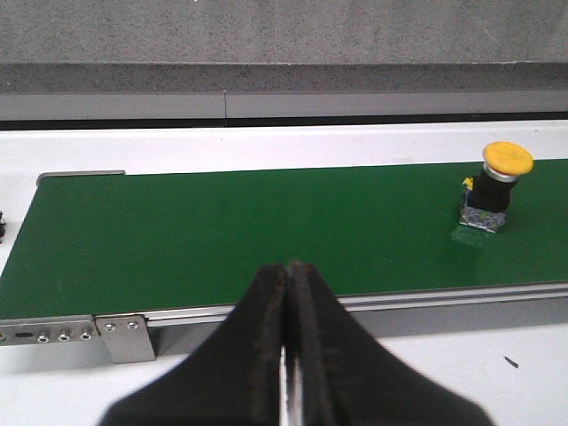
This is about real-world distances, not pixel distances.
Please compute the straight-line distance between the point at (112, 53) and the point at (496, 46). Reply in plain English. Looks like 50.2 centimetres.
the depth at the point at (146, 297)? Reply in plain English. The point at (146, 297) sits about 32.2 centimetres away.
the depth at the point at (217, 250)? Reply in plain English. Roughly 35.7 centimetres from the viewpoint.
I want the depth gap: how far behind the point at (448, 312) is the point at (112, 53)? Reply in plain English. By about 11.6 centimetres.
